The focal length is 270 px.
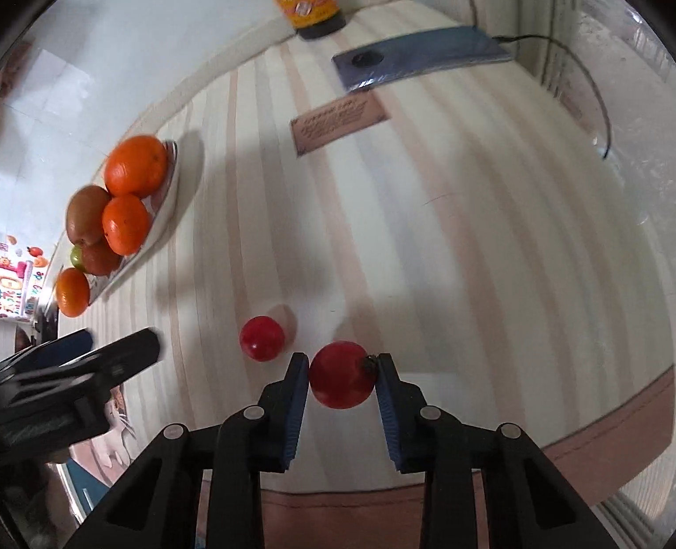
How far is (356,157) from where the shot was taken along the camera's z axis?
0.166 meters

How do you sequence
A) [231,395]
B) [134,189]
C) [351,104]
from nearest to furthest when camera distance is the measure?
[231,395], [351,104], [134,189]

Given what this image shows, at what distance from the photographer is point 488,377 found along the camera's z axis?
0.111 m

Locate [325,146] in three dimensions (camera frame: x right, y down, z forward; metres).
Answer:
(-0.009, -0.091, 0.178)

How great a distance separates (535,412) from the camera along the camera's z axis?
9.6 cm

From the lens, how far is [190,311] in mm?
190

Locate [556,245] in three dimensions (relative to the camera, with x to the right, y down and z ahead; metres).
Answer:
(0.116, -0.018, 0.111)

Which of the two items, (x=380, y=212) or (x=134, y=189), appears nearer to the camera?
(x=380, y=212)

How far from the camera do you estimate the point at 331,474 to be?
0.125 metres

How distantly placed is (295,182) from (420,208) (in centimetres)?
8.7

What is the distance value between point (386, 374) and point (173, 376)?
0.185 m

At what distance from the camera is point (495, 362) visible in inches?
4.38

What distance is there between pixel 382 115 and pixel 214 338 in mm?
197

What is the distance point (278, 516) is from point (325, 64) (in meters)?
0.378

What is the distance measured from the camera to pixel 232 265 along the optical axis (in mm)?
182

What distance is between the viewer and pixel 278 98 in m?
0.216

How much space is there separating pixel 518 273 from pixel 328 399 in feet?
0.361

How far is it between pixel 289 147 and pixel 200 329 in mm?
153

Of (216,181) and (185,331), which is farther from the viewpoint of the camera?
(216,181)

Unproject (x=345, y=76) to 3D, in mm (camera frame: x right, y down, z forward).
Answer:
(6, -166, 183)

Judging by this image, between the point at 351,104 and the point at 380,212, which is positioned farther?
the point at 351,104

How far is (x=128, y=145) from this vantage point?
0.615ft

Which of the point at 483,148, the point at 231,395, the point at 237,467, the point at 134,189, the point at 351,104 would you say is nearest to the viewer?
the point at 237,467
